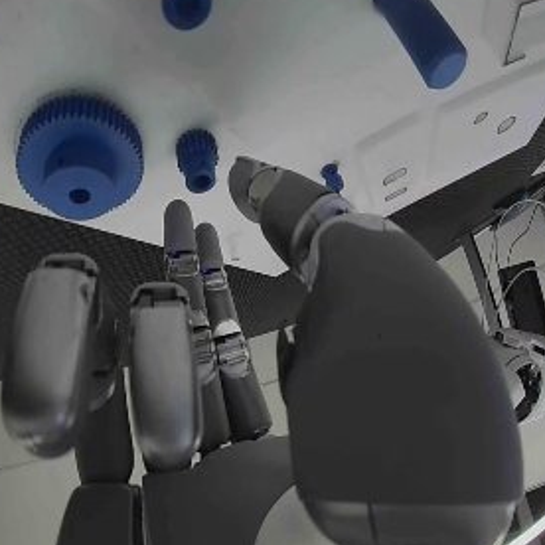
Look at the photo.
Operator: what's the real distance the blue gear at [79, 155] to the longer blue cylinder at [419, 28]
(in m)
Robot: 0.130 m
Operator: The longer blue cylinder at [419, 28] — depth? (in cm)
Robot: 6.4 cm
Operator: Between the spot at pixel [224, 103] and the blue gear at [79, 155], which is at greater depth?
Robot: the spot at pixel [224, 103]
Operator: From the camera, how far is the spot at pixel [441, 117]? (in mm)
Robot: 166 mm
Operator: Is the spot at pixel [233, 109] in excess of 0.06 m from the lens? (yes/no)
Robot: yes
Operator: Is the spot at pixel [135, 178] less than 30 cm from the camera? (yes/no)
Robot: yes
